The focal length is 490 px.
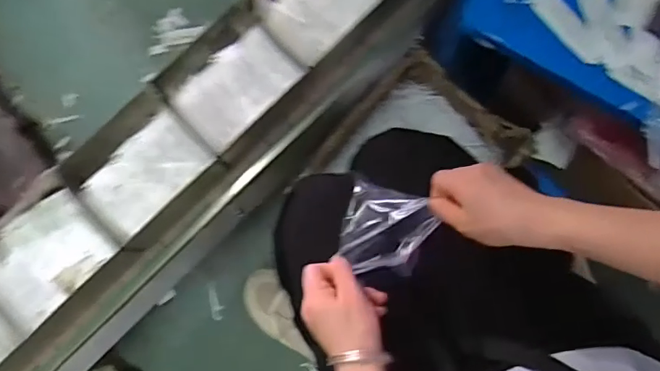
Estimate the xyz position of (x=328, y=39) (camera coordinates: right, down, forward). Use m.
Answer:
(-0.002, -0.178, 0.600)

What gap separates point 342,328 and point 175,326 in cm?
61.6

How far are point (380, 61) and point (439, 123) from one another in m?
0.20

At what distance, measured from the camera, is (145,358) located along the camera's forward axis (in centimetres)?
94.9

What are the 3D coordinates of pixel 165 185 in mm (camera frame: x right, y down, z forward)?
(-200, 0, 595)

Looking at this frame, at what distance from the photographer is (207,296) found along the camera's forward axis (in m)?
0.94

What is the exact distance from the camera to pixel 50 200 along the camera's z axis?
613mm

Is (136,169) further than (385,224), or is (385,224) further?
(136,169)

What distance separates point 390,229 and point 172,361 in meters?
0.64

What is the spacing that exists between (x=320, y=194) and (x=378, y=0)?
0.26 meters

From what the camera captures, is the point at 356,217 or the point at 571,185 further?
the point at 571,185

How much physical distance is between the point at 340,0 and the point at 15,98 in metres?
0.82

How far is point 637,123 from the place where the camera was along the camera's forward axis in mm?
485

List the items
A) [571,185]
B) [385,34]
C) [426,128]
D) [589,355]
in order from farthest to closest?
[426,128] → [571,185] → [385,34] → [589,355]

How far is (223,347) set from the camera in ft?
3.05

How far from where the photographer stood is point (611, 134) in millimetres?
729

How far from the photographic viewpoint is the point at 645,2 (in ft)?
1.71

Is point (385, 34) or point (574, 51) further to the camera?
point (385, 34)

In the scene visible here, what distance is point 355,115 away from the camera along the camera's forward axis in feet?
2.47

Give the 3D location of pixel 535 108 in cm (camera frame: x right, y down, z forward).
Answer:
(30.3, -11.3, 72.2)

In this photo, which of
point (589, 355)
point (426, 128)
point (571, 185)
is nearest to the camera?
point (589, 355)

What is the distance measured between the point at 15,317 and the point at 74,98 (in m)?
0.60

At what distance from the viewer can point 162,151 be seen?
598 millimetres
